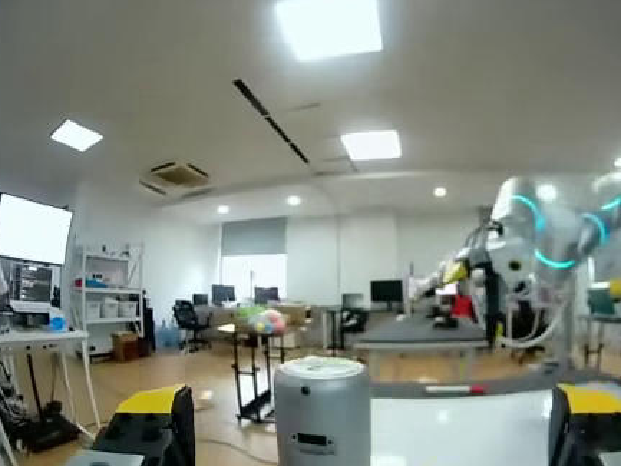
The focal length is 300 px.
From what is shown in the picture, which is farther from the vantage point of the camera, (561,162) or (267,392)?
(561,162)

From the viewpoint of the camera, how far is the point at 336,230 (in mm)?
5263

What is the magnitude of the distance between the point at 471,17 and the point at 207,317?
17.334ft

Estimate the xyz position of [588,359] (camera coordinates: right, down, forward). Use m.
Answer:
(2.192, 1.002, 1.511)

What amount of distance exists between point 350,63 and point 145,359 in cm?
436.8

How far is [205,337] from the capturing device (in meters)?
5.035

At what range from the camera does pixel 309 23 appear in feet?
5.218

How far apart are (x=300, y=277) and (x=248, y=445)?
3.729 meters

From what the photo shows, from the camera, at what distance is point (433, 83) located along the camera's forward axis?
217.7cm

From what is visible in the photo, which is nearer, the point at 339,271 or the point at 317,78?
the point at 317,78

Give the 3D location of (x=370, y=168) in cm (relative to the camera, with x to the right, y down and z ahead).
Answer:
(78.2, -87.2, 395.6)

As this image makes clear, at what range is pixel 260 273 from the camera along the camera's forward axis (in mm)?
5529

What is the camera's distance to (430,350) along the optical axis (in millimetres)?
1348

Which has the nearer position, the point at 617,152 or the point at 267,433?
the point at 267,433

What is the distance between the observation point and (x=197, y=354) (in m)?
4.305

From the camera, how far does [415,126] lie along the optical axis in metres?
2.877

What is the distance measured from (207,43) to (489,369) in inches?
168.08
